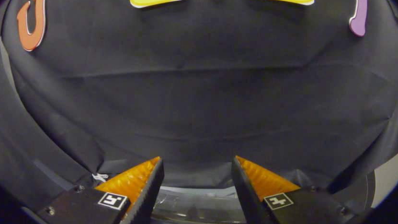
* **measured distance the point at x=235, y=97 to the black cloth wall at x=196, y=93:** 4.0 in.
* **measured distance the point at x=132, y=81 to the point at x=256, y=54:** 12.5 in.
* **measured distance the point at x=107, y=161 to the point at x=313, y=30:** 47.2 in.
* **measured distance the point at x=310, y=82 to the point at x=76, y=82:** 28.8 in.
* **the black cloth wall at x=196, y=93 depth estimate:** 15.7 in.
* **more remote of the point at x=132, y=81 and the point at x=256, y=54:** The point at x=132, y=81.
* **range to the point at x=76, y=82:** 15.0 in.
